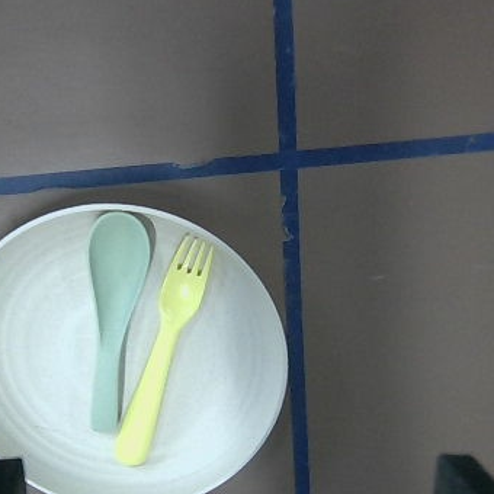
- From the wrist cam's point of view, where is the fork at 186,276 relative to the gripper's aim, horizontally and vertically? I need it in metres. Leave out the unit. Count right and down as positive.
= (-0.013, -0.008)
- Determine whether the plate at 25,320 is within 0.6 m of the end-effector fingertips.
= yes
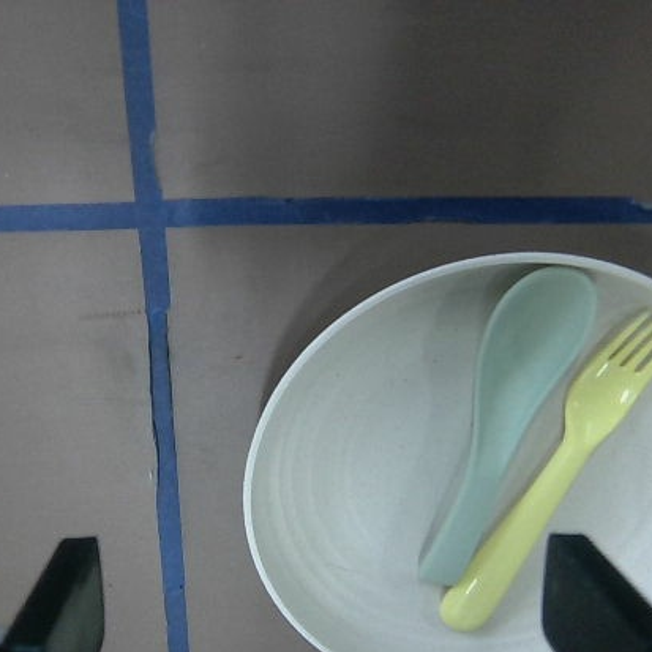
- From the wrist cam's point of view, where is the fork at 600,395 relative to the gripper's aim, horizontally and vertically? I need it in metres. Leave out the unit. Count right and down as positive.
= (+0.112, -0.006)
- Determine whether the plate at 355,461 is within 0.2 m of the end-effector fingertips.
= yes
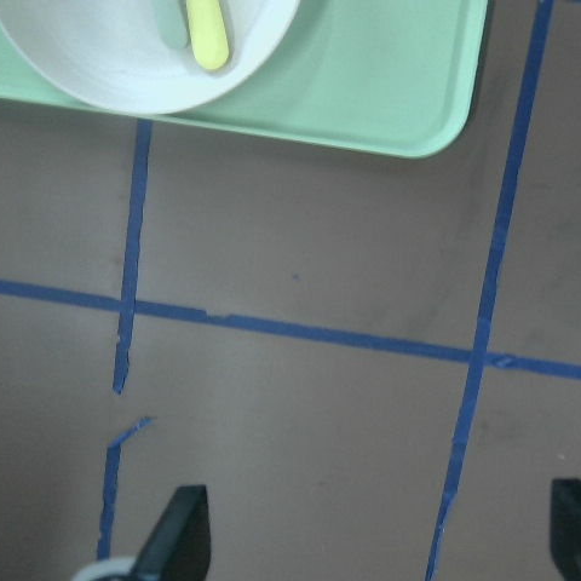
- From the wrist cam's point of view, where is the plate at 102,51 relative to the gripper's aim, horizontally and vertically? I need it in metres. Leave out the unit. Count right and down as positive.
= (-0.159, -0.188)
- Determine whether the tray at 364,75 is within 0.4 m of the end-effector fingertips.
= yes
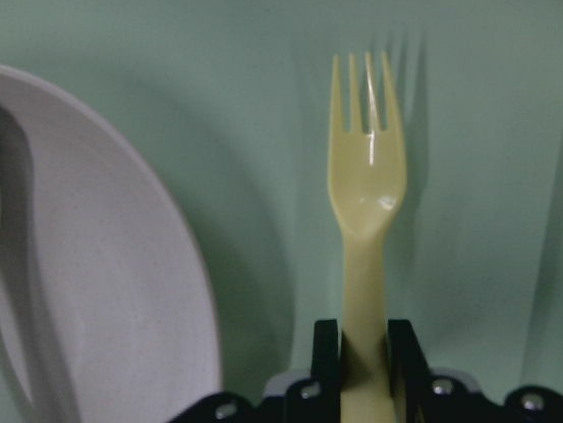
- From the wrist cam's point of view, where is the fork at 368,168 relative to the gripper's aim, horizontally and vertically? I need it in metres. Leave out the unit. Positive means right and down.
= (+0.002, -0.061)
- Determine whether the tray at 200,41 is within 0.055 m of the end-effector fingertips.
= no
